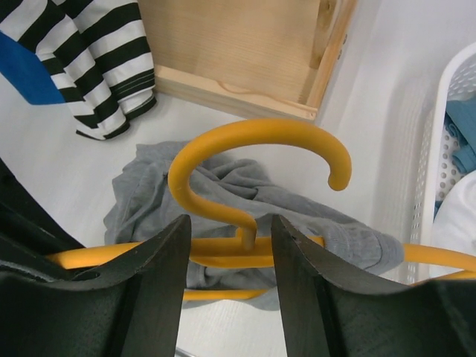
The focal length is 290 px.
(1) Determine whether a 9.4 centimeters forward translation of the gripper moves the fingertips beyond the point level with the white basket at (445,176).
a: Yes b: No
Solution: b
(2) which way does the fabric at (90,42) move in the image to get to the white basket at (445,176), up or down?
a: down b: up
Solution: a
(3) in the image, relative to the fabric at (90,42), is the blue cloth at (460,118) left or right?
a: right b: left
Solution: a
(4) The fabric at (90,42): which way does the white basket at (445,176) have to move to get there, right or left?
a: left b: right
Solution: a
(5) With the white basket at (445,176) as the reference, is the blue cloth at (460,118) down or up on screen?
a: down b: up
Solution: b
